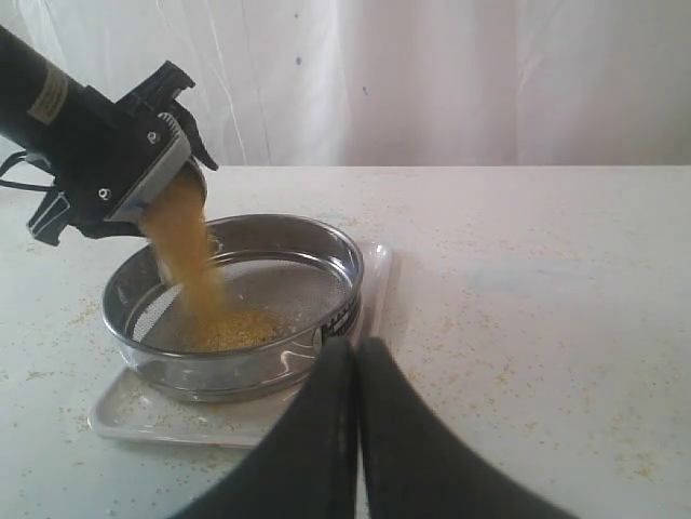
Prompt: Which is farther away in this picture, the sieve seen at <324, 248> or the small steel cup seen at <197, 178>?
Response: sieve

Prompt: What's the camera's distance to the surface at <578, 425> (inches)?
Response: 12.9

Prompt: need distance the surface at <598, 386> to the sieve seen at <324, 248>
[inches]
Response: 10.0

